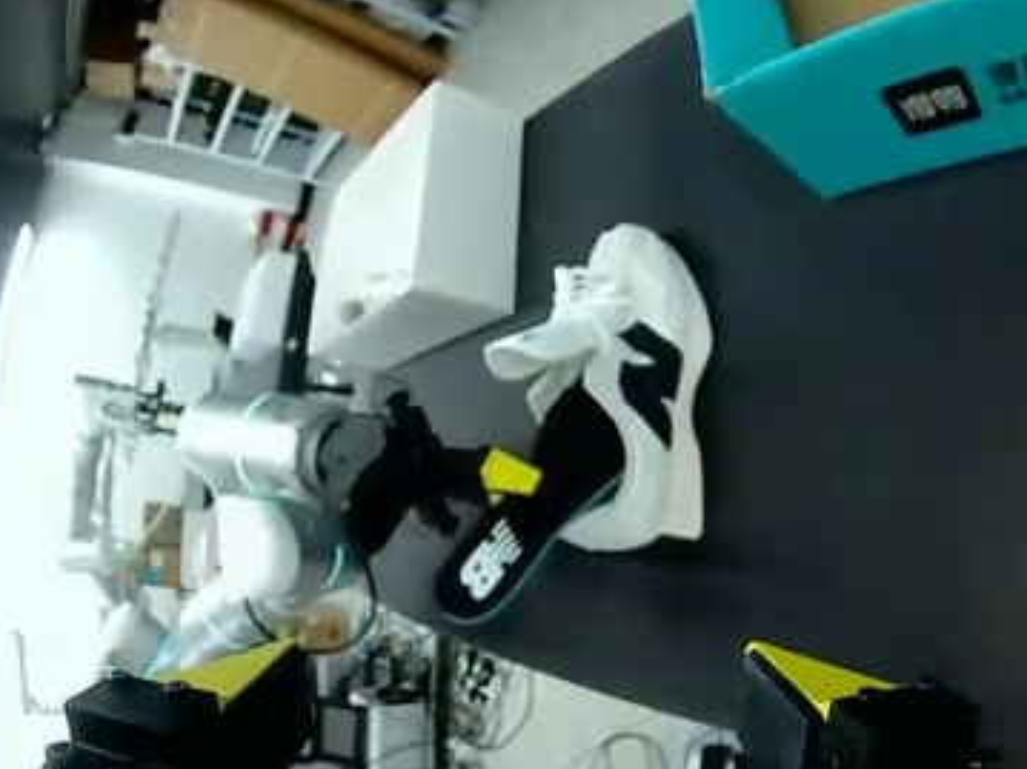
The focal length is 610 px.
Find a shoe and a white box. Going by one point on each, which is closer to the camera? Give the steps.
Shoe: pixel (627, 335), depth ≈ 47.5 cm
White box: pixel (419, 238), depth ≈ 64.6 cm
Compare the depths: 47.5 < 64.6
Closer to the camera: shoe
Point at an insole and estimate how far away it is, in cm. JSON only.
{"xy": [576, 453], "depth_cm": 46.5}
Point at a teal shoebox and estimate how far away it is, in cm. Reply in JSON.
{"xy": [851, 38], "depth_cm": 23.7}
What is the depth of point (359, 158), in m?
4.216
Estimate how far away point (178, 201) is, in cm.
448.5
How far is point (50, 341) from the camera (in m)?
3.755
